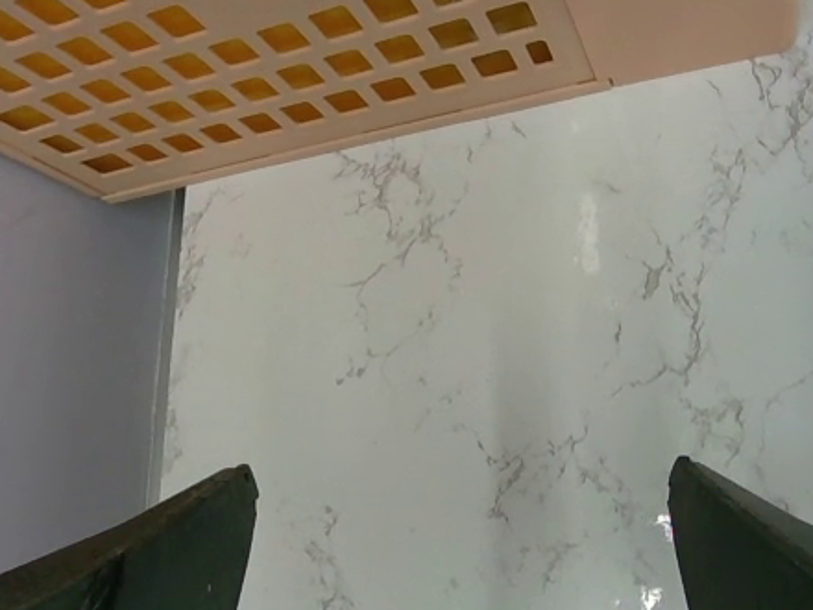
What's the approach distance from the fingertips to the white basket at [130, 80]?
180 millimeters.
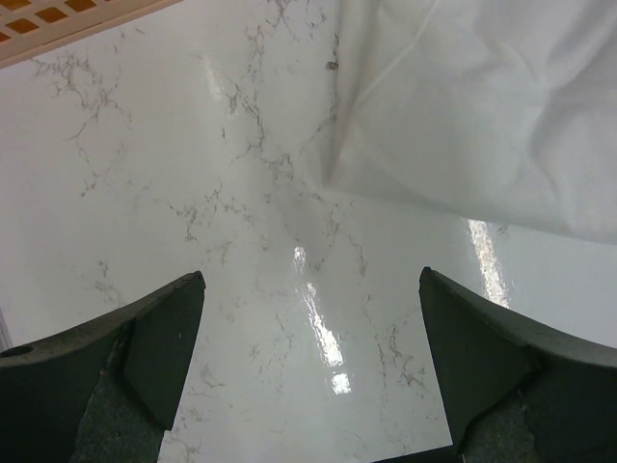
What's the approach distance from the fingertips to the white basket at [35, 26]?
177 millimeters.
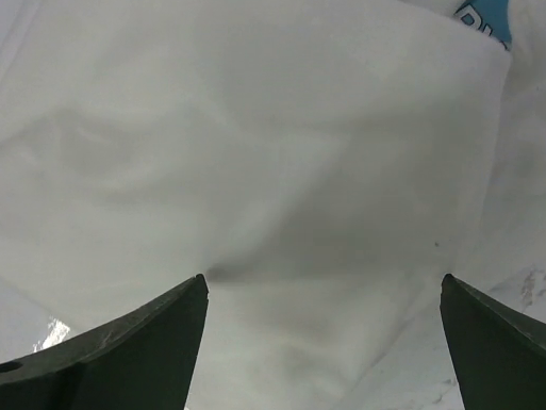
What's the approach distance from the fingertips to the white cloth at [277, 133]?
42 millimeters.
